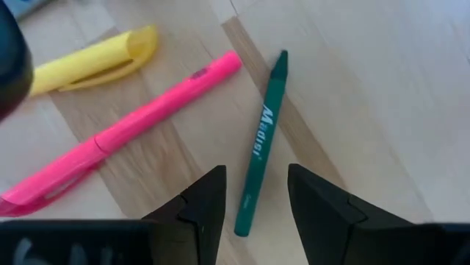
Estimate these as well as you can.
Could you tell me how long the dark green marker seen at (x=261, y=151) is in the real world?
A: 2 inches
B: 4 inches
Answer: B
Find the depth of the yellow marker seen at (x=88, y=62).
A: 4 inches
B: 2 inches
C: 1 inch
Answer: A
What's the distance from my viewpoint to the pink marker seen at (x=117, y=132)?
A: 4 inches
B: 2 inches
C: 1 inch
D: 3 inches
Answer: A
